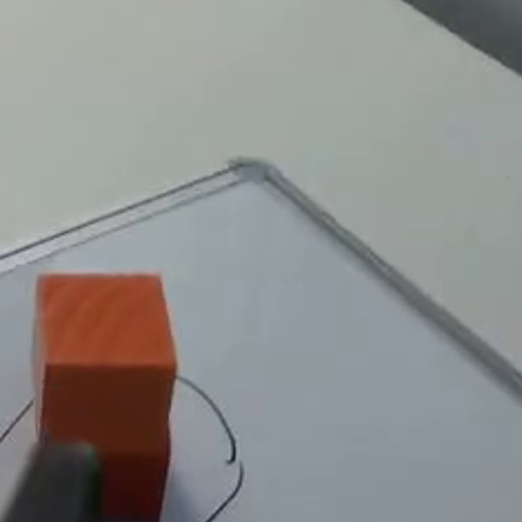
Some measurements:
The orange block seen at <103, 323> is roughly 5.0 cm across.
Measured end to end, the orange block seen at <103, 323> is approximately 7.0 cm.
